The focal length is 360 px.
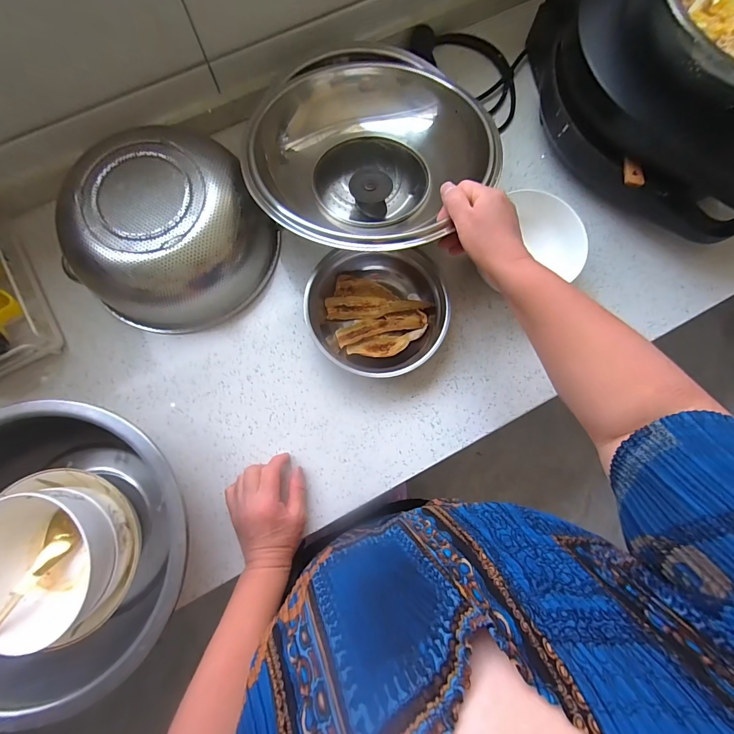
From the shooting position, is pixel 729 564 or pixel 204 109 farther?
pixel 204 109

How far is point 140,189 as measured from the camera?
435 mm

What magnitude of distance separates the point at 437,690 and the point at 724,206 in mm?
634

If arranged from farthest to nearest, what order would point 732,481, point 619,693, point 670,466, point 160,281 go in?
point 160,281
point 670,466
point 732,481
point 619,693

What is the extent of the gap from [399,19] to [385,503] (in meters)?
1.09

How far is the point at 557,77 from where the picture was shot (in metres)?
0.50

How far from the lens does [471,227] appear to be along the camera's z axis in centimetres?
36.3

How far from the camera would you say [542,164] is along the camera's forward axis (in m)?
0.56

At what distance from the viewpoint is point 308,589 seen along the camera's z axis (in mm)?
286

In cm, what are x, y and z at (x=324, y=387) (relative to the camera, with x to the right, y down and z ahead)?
(-5.9, 2.8, 49.8)

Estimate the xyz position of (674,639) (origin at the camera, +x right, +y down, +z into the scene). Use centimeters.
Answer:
(14.0, 12.4, 16.4)

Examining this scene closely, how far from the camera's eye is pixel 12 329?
450 mm

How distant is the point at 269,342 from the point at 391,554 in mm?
319

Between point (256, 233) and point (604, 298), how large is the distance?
20.07 inches

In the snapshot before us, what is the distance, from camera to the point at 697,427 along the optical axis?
25.5cm

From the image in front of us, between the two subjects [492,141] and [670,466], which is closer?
[670,466]

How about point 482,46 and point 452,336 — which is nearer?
point 452,336

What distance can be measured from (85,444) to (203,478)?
0.551 ft

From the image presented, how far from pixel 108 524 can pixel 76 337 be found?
0.881 ft

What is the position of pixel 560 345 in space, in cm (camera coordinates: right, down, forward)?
(17.6, -1.9, 32.9)

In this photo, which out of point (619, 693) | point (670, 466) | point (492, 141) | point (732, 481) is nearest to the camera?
point (619, 693)

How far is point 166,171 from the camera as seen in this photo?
0.44m

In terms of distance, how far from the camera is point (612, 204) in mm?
551
